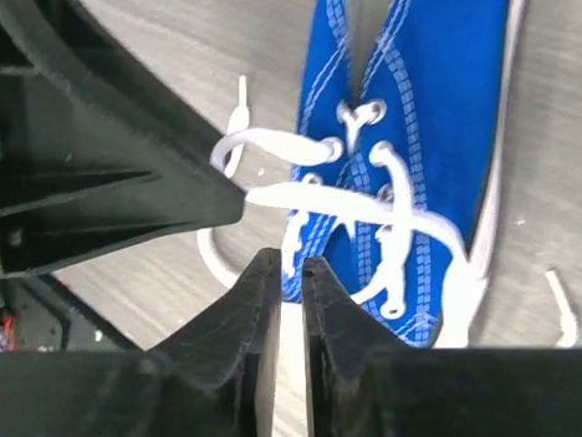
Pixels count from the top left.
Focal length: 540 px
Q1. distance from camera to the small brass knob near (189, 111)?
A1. I can't find the small brass knob in this picture.

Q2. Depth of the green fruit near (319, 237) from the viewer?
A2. I can't tell, because I don't see any green fruit.

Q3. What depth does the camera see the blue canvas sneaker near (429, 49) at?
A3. about 19.4 cm

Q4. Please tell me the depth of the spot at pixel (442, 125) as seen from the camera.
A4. about 20.3 cm

